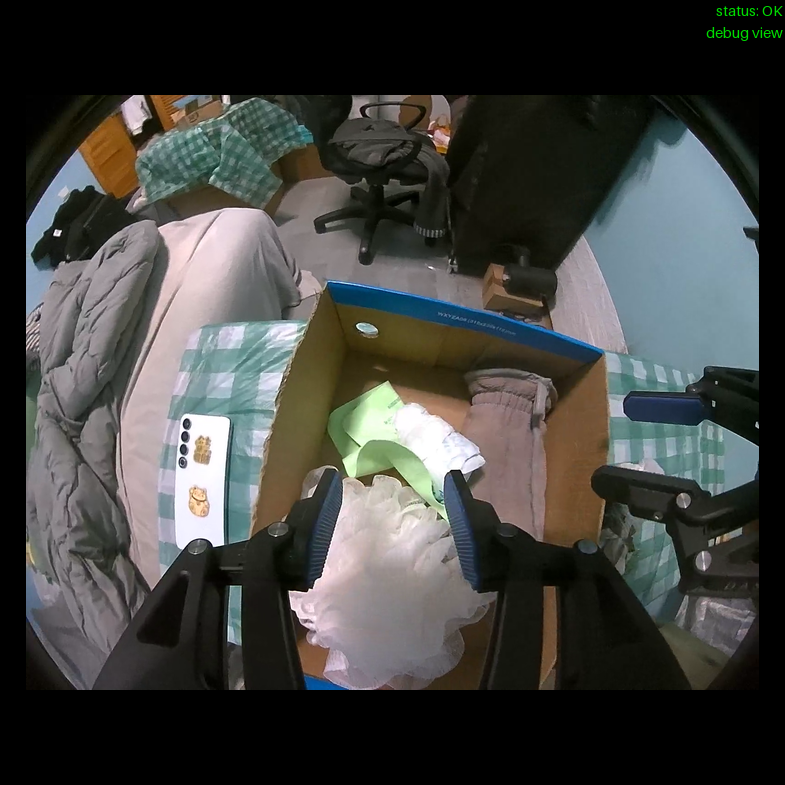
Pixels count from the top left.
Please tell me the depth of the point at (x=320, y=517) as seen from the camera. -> That's 0.09m.
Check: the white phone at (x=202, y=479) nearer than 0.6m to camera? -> Yes
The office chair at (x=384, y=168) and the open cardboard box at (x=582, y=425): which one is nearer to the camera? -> I'd say the open cardboard box.
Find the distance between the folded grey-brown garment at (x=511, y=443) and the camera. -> I'd say 0.22m.
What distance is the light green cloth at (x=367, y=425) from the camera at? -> That's 0.25m.
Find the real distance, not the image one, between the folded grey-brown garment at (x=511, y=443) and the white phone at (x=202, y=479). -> That's roughly 0.30m.
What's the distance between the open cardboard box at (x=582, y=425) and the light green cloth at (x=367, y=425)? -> They're about 0.19m apart.
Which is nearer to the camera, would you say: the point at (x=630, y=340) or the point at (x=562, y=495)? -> The point at (x=562, y=495) is closer.
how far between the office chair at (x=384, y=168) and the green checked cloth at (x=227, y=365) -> approx 0.83m
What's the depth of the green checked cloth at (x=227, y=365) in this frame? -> It's roughly 0.27m from the lens.
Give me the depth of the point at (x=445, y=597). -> It's about 0.14m away.
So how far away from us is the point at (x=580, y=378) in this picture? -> Somewhere near 0.20m.
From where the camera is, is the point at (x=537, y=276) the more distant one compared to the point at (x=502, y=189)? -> Yes
